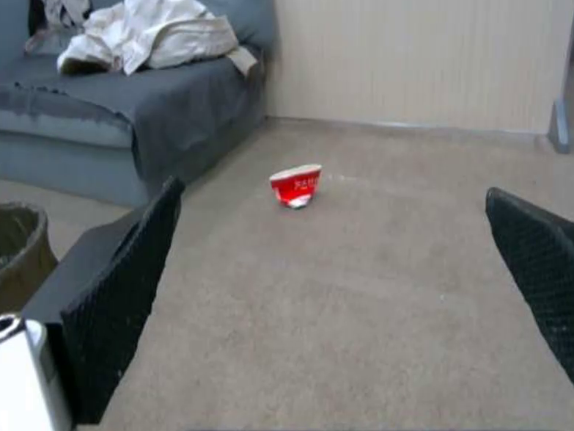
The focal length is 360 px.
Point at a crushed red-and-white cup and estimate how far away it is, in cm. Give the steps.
Position in the image: (296, 183)
Edge pixels: (275, 193), (317, 182)
Span in pixels = sqrt((317 - 275)^2 + (193 - 182)^2) = 43 px
Real span ≈ 13.2 cm
Depth = focal length * real span / span in pixels = 360 * 13.2 / 43 = 110.5 cm
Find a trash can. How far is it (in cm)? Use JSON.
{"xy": [7, 275], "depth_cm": 49.6}
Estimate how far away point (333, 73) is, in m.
1.561
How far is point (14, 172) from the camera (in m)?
1.422
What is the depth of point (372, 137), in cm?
145.5
